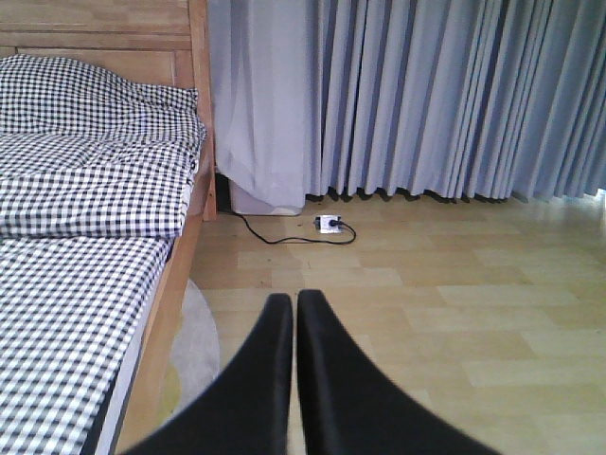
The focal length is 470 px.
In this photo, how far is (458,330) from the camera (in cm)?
153.9

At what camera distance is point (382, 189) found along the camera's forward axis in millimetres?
2461

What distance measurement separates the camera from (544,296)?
172.9 centimetres

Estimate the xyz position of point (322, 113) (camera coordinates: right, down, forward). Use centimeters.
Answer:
(13.4, -43.2, 215.4)

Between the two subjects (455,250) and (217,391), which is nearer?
(217,391)

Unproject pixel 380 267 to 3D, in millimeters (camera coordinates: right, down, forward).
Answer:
(341, 237, 1841)

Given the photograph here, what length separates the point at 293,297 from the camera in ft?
5.273

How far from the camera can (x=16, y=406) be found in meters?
0.633

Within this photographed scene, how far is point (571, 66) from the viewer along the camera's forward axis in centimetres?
215.1

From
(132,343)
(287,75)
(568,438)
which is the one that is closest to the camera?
(132,343)

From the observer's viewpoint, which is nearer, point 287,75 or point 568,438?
point 568,438

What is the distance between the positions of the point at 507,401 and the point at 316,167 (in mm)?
1280

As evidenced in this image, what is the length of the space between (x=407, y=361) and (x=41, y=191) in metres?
1.085

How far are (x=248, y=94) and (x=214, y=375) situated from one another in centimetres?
113.0

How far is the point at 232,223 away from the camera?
2110 millimetres

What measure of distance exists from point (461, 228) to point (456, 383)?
95.9 cm

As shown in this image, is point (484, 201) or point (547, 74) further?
point (484, 201)

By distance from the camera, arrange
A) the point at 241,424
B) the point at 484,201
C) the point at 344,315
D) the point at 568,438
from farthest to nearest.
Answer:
the point at 484,201, the point at 344,315, the point at 568,438, the point at 241,424

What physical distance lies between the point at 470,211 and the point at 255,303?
1266mm

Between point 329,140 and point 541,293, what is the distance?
1074mm

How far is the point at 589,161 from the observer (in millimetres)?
2348

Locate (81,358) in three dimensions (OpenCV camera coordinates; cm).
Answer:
(-31.9, 22.8, 71.4)

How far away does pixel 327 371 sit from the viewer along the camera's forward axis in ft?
0.265
